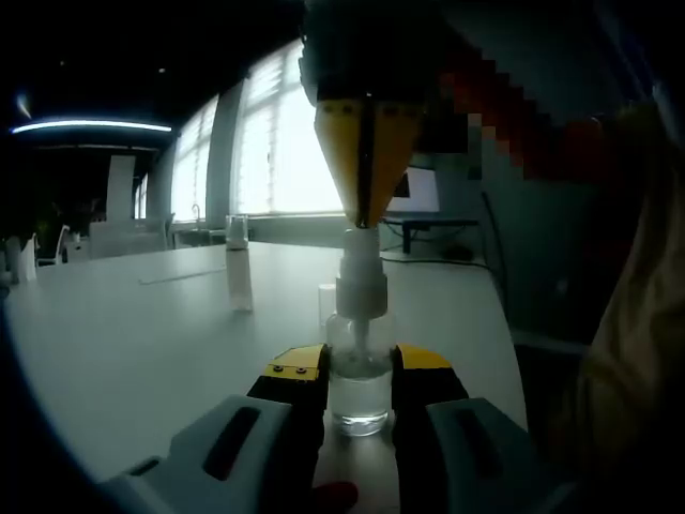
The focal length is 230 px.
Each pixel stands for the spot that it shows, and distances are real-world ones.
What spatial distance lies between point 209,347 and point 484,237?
1.175 meters

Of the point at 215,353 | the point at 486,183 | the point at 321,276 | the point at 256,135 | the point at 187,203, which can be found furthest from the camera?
the point at 187,203

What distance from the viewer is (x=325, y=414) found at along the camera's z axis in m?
0.110

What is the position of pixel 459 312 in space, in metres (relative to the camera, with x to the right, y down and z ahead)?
(0.142, 0.081, 0.260)

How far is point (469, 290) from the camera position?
1.131 feet

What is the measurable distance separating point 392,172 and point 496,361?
172 mm

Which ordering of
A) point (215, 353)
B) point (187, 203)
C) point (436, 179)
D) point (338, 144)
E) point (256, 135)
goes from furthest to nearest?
point (187, 203) → point (256, 135) → point (436, 179) → point (215, 353) → point (338, 144)

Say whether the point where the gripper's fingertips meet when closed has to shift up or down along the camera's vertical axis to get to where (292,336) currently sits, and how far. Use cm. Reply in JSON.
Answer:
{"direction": "down", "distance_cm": 3.7}

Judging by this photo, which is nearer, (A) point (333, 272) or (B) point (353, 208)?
(B) point (353, 208)

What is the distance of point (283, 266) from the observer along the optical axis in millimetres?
574

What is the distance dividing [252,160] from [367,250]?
2.277 m

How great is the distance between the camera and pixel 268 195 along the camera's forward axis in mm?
1878

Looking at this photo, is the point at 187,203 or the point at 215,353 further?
the point at 187,203

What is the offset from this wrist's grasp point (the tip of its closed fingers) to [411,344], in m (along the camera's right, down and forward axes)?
(0.061, 0.039, 0.070)

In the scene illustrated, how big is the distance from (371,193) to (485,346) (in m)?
0.182

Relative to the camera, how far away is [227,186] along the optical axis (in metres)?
2.143

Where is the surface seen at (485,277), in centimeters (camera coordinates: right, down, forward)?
(29.1, 6.2, 42.1)

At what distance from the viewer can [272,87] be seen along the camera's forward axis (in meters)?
1.805

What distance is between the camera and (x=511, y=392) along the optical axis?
4.04 inches

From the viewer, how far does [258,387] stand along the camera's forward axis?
69 mm

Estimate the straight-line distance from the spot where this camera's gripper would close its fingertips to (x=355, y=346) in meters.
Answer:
0.035

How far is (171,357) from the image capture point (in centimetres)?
13.9

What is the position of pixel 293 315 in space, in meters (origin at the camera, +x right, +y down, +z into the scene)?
(-0.068, 0.082, 0.268)

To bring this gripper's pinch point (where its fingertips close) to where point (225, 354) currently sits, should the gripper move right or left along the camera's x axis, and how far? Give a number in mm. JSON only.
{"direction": "left", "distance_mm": 106}

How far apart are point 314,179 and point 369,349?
64.86 inches

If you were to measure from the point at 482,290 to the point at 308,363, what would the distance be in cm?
35.5

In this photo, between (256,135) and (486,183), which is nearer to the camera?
(486,183)
